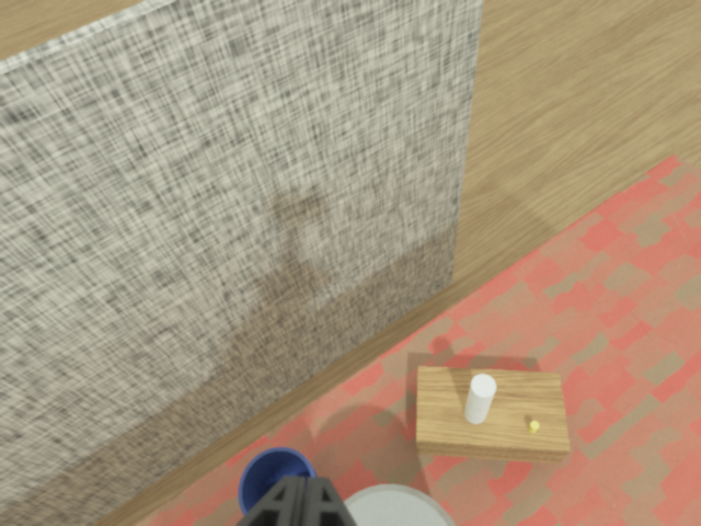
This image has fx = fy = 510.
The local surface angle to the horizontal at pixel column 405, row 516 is 0°.
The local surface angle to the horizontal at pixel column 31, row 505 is 90°.
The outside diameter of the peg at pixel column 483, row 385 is 1.5 centimeters.
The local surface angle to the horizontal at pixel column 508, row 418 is 0°.
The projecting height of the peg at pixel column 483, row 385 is 5.3 centimeters.
